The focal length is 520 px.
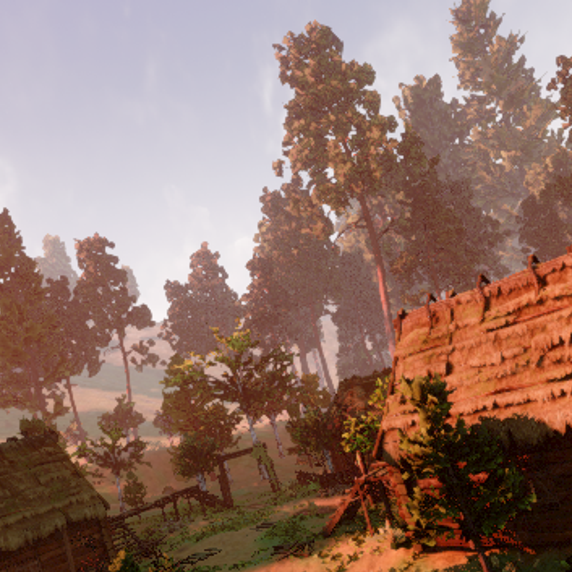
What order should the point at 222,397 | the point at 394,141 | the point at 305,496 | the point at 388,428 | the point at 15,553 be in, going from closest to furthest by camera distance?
1. the point at 388,428
2. the point at 15,553
3. the point at 305,496
4. the point at 222,397
5. the point at 394,141

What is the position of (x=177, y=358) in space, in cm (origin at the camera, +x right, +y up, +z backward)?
(-1180, -808, -5453)

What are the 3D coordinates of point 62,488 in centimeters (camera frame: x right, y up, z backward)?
(-1123, -1015, -2383)

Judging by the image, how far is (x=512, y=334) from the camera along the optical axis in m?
16.6

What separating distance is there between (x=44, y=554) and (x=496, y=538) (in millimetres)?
19001

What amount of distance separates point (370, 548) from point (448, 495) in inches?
200

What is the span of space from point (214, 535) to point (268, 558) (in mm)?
6536

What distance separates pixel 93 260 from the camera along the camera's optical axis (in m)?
69.9

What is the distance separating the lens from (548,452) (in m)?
14.1

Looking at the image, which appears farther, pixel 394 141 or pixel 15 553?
pixel 394 141

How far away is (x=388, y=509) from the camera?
1993cm

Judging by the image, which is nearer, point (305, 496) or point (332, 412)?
point (305, 496)

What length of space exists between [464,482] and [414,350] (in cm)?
615

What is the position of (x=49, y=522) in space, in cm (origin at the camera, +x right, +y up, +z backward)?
(-1090, -1087, -2156)

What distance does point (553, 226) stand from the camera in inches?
2840

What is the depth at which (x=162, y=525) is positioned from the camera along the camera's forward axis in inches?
1149

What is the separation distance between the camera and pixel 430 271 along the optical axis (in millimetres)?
72417

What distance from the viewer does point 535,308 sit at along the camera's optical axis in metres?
17.0

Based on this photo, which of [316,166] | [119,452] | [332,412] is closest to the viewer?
[332,412]

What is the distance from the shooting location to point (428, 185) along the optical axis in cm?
7202

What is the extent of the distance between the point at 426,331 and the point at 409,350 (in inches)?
38.2

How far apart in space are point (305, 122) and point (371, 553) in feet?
215

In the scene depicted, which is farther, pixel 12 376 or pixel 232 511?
pixel 12 376
